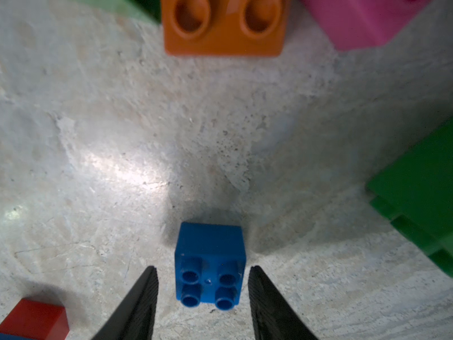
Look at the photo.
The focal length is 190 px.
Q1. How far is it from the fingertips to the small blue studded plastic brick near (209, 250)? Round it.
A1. 2 cm.

